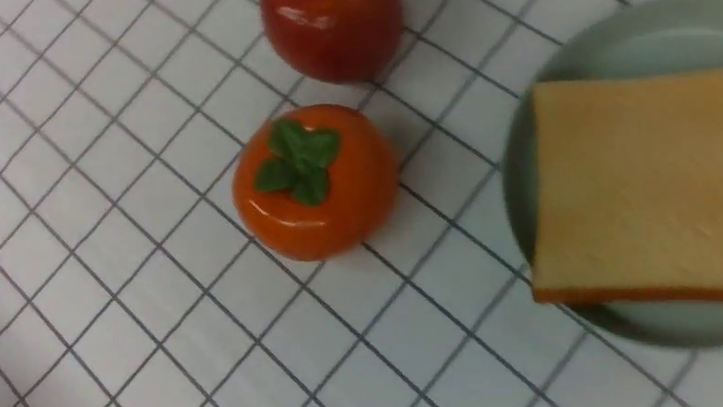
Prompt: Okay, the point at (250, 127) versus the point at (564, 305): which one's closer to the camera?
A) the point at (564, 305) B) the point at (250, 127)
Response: A)

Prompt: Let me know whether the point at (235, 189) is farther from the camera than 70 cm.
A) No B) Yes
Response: A)

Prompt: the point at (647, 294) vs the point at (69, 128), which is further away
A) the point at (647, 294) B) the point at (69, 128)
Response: B)

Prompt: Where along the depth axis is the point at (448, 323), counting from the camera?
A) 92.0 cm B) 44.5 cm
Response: B)

